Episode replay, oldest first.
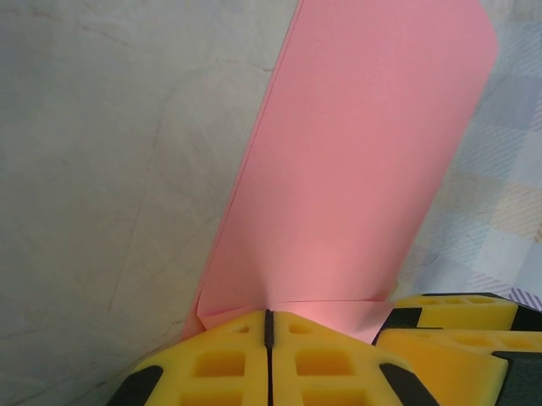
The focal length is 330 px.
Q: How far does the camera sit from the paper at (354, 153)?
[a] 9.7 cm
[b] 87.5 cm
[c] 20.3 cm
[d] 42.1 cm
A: [a] 9.7 cm
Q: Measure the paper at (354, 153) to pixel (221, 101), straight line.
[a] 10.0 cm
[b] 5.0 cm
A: [b] 5.0 cm
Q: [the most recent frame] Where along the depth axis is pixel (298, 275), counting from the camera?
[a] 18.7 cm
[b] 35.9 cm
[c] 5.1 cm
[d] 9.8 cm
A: [d] 9.8 cm
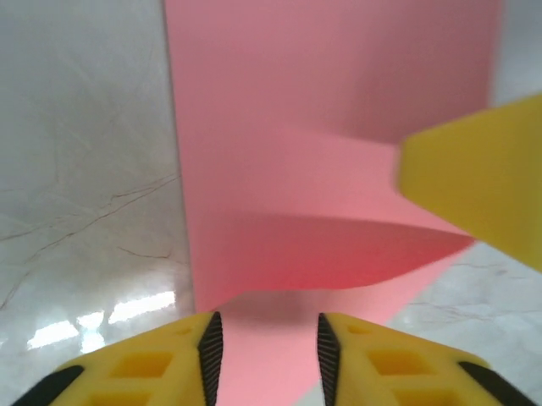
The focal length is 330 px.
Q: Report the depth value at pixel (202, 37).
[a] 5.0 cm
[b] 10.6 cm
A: [b] 10.6 cm
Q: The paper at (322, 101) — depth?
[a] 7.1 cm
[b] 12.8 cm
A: [b] 12.8 cm
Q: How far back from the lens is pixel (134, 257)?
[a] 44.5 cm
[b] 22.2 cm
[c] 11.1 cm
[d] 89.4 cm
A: [c] 11.1 cm
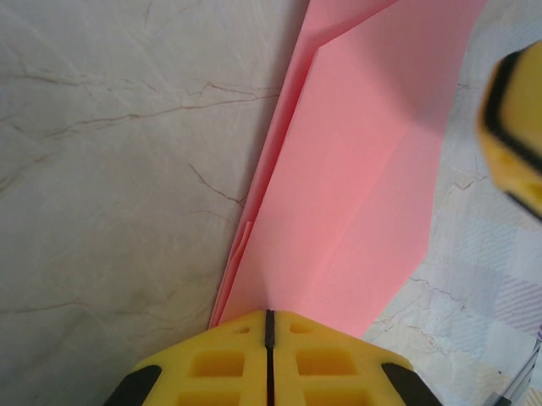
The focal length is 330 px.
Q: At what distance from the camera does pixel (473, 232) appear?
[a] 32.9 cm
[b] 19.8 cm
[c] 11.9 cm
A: [b] 19.8 cm
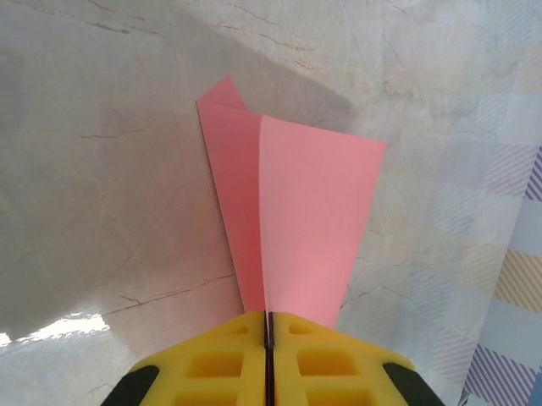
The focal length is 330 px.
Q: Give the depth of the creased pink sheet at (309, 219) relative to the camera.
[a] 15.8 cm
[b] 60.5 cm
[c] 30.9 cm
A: [a] 15.8 cm
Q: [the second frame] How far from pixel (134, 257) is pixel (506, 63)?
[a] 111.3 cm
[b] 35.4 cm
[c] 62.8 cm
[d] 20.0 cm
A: [d] 20.0 cm
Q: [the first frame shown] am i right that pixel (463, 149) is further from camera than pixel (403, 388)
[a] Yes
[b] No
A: [a] Yes
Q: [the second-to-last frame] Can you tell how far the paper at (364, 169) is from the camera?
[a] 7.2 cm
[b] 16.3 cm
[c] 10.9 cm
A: [c] 10.9 cm
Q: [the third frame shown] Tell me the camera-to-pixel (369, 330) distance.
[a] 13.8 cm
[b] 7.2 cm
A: [a] 13.8 cm
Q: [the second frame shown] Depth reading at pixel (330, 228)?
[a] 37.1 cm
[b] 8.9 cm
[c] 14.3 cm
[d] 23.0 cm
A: [c] 14.3 cm
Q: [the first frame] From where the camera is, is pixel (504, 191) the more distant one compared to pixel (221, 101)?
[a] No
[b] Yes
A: [b] Yes
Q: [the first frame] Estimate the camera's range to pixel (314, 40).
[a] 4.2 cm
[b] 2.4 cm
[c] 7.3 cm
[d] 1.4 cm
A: [c] 7.3 cm
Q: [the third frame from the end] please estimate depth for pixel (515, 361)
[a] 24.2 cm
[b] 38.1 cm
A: [a] 24.2 cm
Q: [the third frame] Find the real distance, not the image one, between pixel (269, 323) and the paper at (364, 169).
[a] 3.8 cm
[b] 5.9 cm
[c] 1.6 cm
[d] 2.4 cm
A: [b] 5.9 cm
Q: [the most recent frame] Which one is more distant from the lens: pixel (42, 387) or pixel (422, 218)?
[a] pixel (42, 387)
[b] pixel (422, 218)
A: [b] pixel (422, 218)
